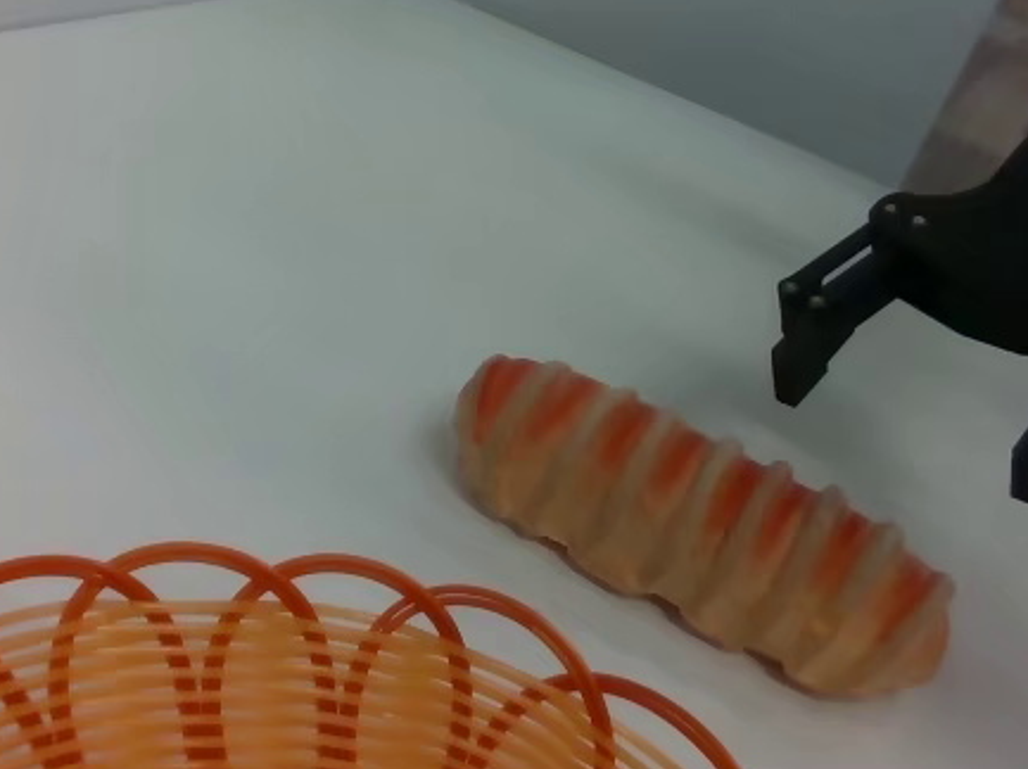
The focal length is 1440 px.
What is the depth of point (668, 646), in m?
0.37
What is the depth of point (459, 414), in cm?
40.4
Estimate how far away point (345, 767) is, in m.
0.28
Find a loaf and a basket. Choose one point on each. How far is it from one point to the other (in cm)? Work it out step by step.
Loaf: pixel (765, 561), depth ≈ 37.0 cm
Basket: pixel (115, 710), depth ≈ 27.8 cm
Difference across the image ≈ 15.0 cm
Depth difference = 37.0 - 27.8 = 9.2 cm
Straight-line distance = sqrt(difference across the image^2 + depth difference^2) = sqrt(15.0^2 + 9.2^2) = 17.6 cm
